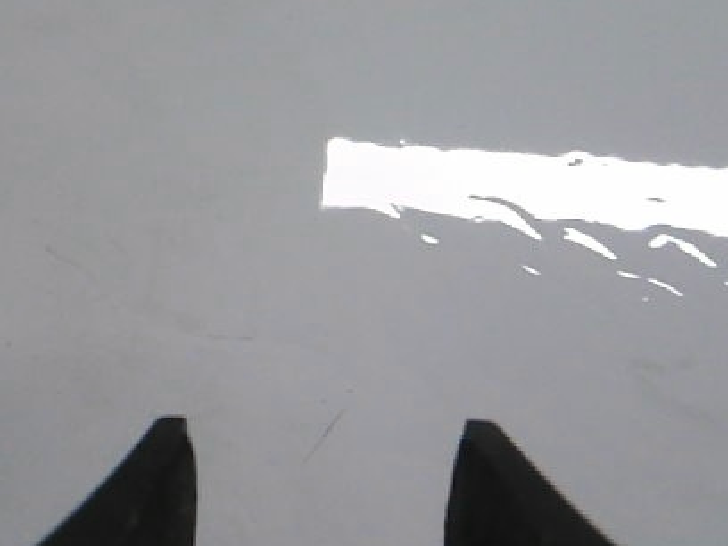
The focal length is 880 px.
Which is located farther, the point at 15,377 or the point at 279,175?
the point at 279,175

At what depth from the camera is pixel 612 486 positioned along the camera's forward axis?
0.242 meters

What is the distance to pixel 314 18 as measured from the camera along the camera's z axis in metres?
0.276

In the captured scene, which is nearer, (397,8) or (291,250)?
(291,250)

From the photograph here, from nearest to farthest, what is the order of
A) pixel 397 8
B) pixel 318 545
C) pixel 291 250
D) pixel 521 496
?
1. pixel 521 496
2. pixel 318 545
3. pixel 291 250
4. pixel 397 8

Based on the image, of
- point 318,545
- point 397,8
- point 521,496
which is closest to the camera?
point 521,496

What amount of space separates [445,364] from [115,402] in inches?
3.53

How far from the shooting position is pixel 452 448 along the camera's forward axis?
24.0cm

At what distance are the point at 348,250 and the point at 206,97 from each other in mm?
64

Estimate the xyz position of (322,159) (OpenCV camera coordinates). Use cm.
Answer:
(-1.3, -3.4, 26.1)

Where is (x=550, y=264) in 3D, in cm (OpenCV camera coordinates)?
(5.4, -0.2, 25.9)

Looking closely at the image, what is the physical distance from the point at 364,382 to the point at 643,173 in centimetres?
10.8

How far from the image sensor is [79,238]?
24.4 cm

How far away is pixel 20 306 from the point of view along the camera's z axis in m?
0.237

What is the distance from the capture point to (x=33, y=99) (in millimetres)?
254

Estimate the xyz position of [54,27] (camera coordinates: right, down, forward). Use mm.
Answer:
(-94, -75, 262)

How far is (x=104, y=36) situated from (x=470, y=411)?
0.510ft

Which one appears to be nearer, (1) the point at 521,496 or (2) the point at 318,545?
(1) the point at 521,496

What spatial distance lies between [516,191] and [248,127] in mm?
83

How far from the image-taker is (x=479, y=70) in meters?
0.277

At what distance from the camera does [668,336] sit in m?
0.256

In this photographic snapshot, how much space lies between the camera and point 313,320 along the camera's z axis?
24.6 centimetres

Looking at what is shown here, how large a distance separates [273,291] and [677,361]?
0.378ft
